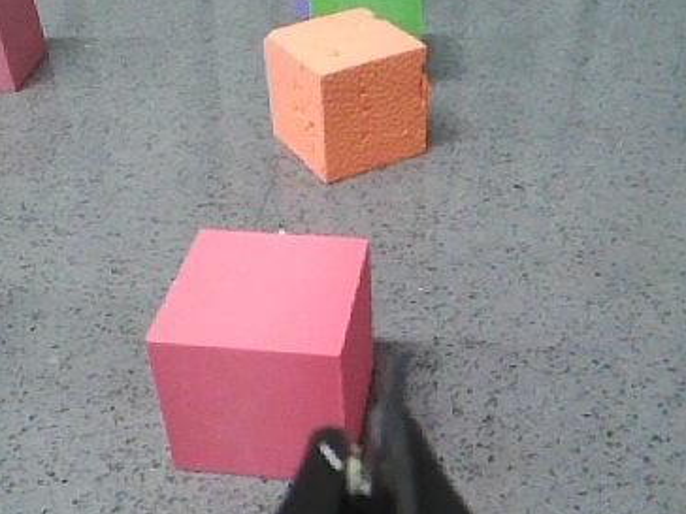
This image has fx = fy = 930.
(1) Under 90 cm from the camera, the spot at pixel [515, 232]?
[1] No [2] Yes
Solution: 2
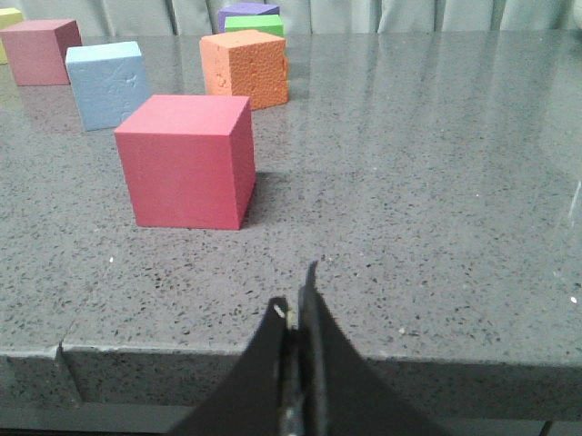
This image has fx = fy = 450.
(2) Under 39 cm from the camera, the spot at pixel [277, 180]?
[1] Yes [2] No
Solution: 1
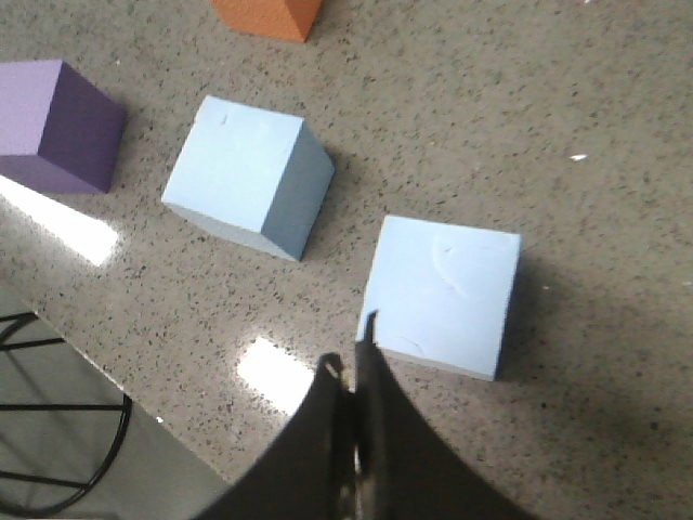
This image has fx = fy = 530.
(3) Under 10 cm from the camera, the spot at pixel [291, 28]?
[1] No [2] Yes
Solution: 1
